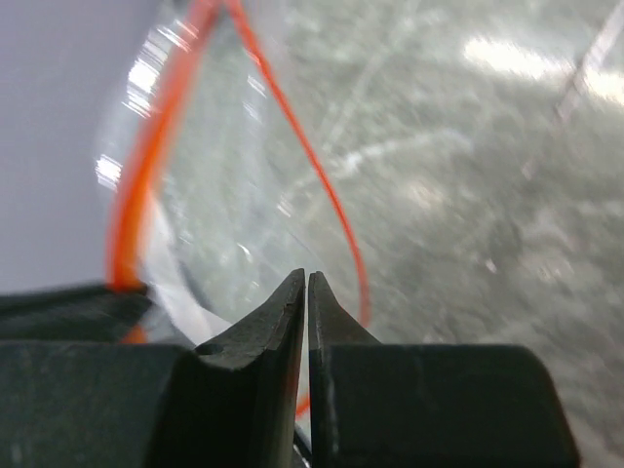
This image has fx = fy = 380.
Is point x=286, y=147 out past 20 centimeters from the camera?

Yep.

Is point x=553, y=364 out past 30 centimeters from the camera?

Nope.

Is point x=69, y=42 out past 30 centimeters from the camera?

Yep.

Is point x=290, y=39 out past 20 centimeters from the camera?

Yep.

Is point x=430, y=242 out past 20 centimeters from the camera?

Yep.

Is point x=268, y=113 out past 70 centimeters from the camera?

Nope.

